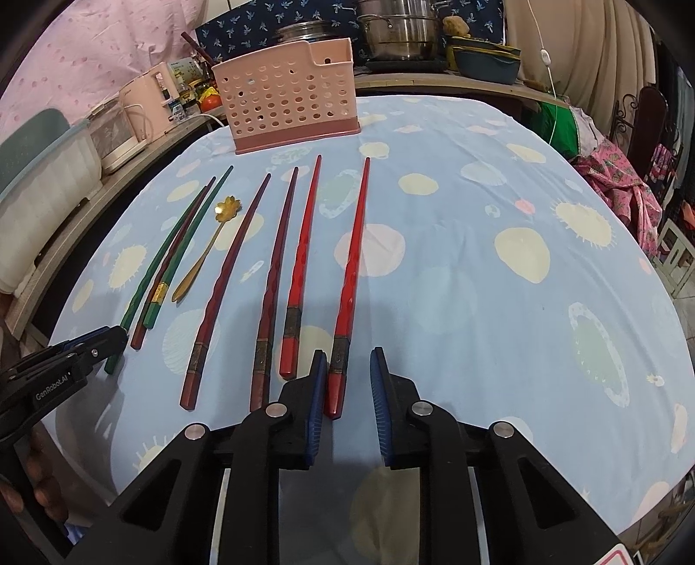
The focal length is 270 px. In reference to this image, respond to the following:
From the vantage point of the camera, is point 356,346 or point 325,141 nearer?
point 356,346

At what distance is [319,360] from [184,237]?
19.8 centimetres

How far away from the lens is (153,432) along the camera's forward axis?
11.0cm

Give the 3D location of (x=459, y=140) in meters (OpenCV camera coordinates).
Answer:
(0.135, -0.186, 0.272)

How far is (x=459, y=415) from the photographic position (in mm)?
103

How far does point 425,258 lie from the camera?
0.162 m

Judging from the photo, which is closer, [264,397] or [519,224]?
[264,397]

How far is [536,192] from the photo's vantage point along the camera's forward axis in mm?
194

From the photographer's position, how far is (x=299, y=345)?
137 mm

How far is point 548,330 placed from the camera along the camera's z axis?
0.119m

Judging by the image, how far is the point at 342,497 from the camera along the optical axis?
0.087 meters

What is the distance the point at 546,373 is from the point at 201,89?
53.27 inches

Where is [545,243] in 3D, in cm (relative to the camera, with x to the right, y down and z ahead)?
(14.3, -3.6, 15.6)

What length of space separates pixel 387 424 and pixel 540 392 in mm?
87

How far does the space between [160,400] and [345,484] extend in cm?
11.8

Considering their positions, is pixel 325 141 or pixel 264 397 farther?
pixel 325 141

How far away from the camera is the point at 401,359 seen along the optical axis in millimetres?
124
